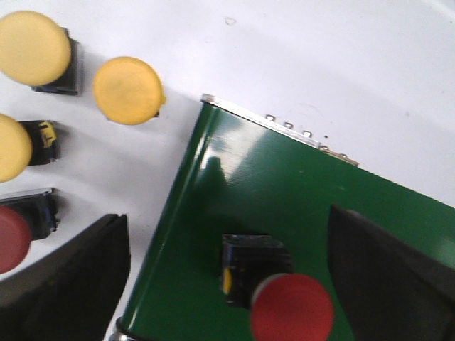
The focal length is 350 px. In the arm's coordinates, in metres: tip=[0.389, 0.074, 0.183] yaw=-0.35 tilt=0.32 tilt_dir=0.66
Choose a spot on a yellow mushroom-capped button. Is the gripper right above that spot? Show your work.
Yellow mushroom-capped button: at (16, 142)
Where the gripper would land: (226, 255)
Error right in the picture ≈ -0.096 m
Error up in the picture ≈ 0.030 m
Picture right, in the arm's axes = (cos(yaw), sin(yaw)) = (cos(-0.35), sin(-0.35)) = (0.939, -0.343)
Picture up, in the arm's axes = (-sin(yaw), cos(yaw)) = (0.343, 0.939)
Move = error right × picture right + error up × picture up = -0.096 × (0.939, -0.343) + 0.030 × (0.343, 0.939) = (-0.080, 0.061) m
Target = tip + move = (0.389, 0.074) + (-0.080, 0.061) = (0.309, 0.135) m
Distance to move = √((-0.080)² + 0.061²) = 0.101 m
Lined up (within 0.02 m)? 0.101 ≥ 0.02, so no
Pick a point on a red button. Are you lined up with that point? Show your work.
Red button: at (15, 231)
Where the gripper would land: (226, 255)
Error right in the picture ≈ -0.097 m
Error up in the picture ≈ -0.017 m, after correcting for the viewing angle (in raw pixels, the point is above the landing spot)
Picture right, in the arm's axes = (cos(yaw), sin(yaw)) = (cos(-0.35), sin(-0.35)) = (0.939, -0.343)
Picture up, in the arm's axes = (-sin(yaw), cos(yaw)) = (0.343, 0.939)
Move = error right × picture right + error up × picture up = -0.097 × (0.939, -0.343) + (-0.017) × (0.343, 0.939) = (-0.097, 0.017) m
Target = tip + move = (0.389, 0.074) + (-0.097, 0.017) = (0.292, 0.091) m
Distance to move = √((-0.097)² + 0.017²) = 0.098 m
Lined up (within 0.02 m)? 0.098 ≥ 0.02, so no
